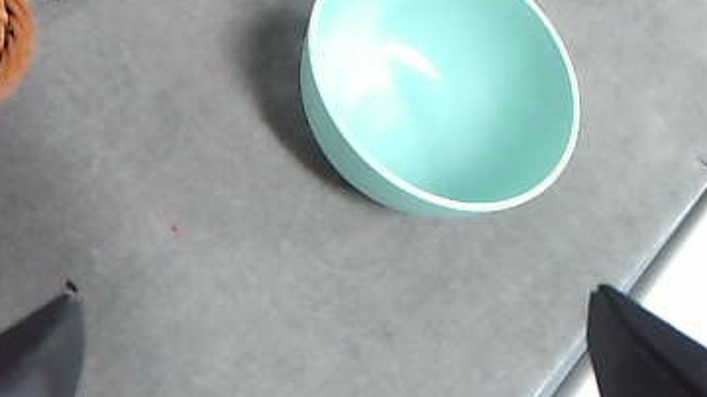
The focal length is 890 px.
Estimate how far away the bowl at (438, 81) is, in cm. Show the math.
Real size: about 11.8 cm
Edge pixels: (301, 78), (574, 78)
Size in the image = 574 - 301 = 273 px
Distance = focal length * real size / size in the image = 890 * 11.8 / 273 = 38.5 cm
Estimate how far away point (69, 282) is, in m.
0.322
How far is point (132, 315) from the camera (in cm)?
32.4
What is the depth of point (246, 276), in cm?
34.7
